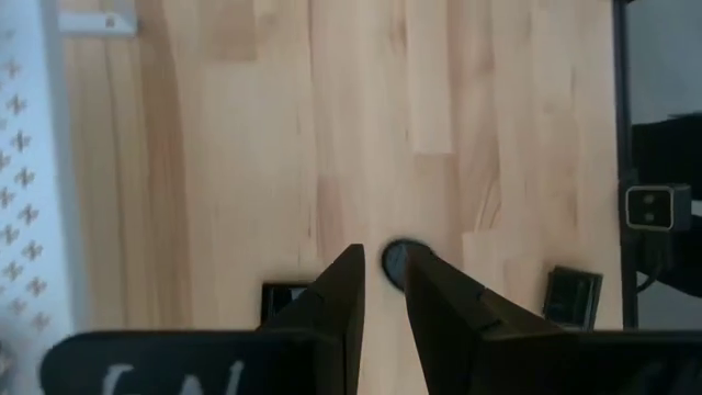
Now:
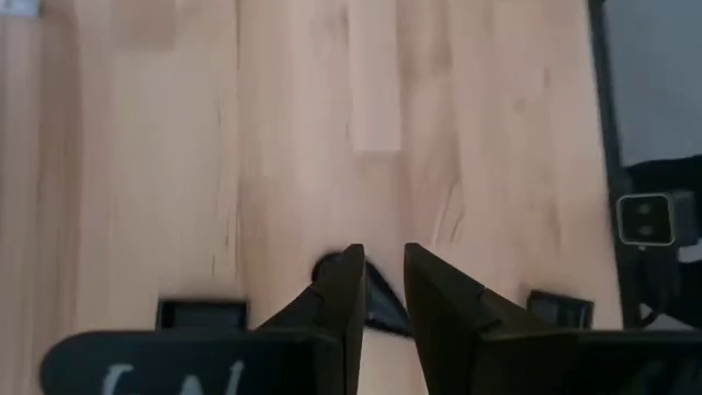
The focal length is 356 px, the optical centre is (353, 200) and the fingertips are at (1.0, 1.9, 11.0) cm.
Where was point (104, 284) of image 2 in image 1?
[212, 272]
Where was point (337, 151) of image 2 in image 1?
[398, 151]
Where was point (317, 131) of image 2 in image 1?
[381, 134]
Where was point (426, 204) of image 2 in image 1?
[470, 197]
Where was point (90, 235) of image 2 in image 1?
[196, 230]
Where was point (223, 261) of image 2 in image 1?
[306, 249]
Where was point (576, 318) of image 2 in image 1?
[586, 288]
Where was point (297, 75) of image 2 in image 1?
[363, 83]
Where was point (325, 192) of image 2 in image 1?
[388, 188]
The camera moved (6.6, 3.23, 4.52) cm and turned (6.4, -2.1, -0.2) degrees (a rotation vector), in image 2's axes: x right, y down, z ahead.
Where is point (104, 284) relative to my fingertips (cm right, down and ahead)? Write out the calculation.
In image 1: (212, 272)
Lens distortion: small
Without the rotation = (212, 272) rotated by (-6.4, 2.1, 0.2) degrees = (223, 313)
Shift in x = 223 - 104 = 119 px
Pixels from centre = 223 - 353 = -130 px
Depth = (focal length * move right - pixels from centre * move ahead) / shift = (356 * 6.6 - (-130) * 4.52) / 119 = (2349.6 - (-587.6)) / 119 = 2937.2 / 119 = 24.7 cm
Right of the camera: about -17.5 cm
Down from the camera: about 5.9 cm
Offset = (right, down, depth) - fingertips = (-17.5, 5.9, 24.7) - (1.0, 1.9, 11.0) = (-18.5, 4.0, 13.7) cm
Between the fingers? no
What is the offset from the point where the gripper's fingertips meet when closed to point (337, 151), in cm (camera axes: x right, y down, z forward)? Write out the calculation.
In image 1: (398, 151)
Lens distortion: small
Without the rotation = (398, 151) rotated by (-6.4, 2.1, 0.2) degrees = (411, 191)
Shift in x = 411 - 337 = 74 px
Pixels from centre = 411 - 353 = 58 px
Depth = (focal length * move right - pixels from centre * move ahead) / shift = (356 * 6.6 - 58 * 4.52) / 74 = (2349.6 - 262.16) / 74 = 2087.44 / 74 = 28.2 cm
Right of the camera = (x - centre x) * depth / focal length = (337 - 353) * 28.2 / 356 = -1.3 cm
Down from the camera = (y - centre y) * depth / focal length = (151 - 200) * 28.2 / 356 = -3.9 cm
Offset = (right, down, depth) - fingertips = (-1.3, -3.9, 28.2) - (1.0, 1.9, 11.0) = (-2.3, -5.8, 17.2) cm
Between the fingers? no
